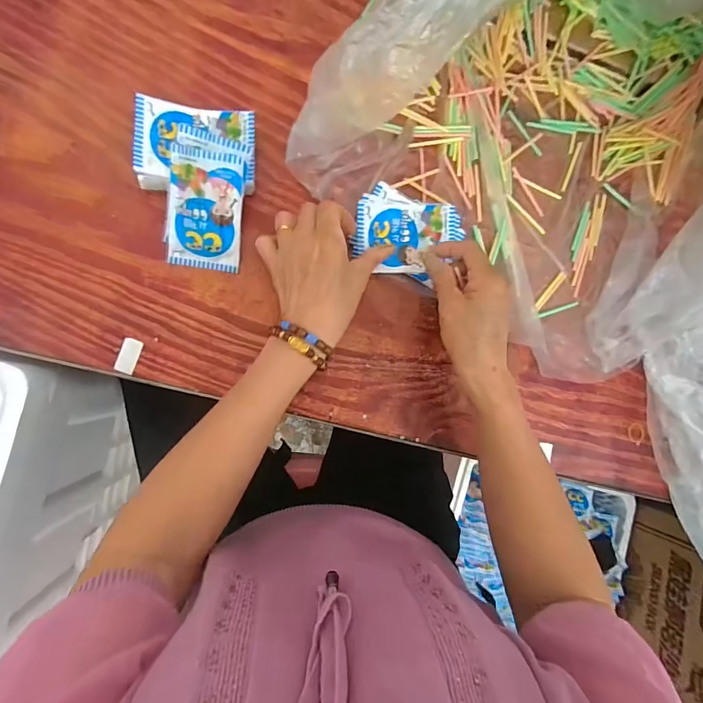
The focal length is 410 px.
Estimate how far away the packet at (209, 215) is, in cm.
37.8
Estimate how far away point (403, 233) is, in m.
0.40
